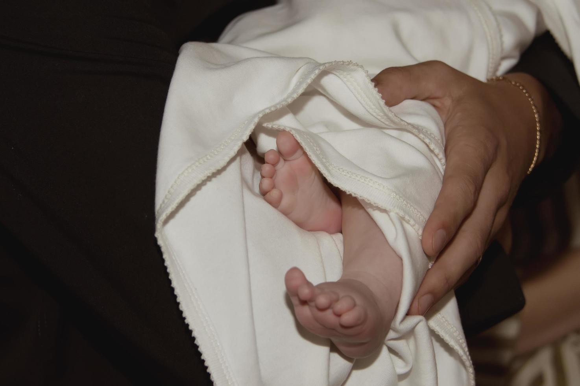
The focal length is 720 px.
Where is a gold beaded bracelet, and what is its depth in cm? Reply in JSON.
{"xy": [535, 115], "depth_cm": 47.8}
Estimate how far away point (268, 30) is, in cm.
44.0
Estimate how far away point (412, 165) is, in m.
0.381
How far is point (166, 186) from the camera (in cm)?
33.5
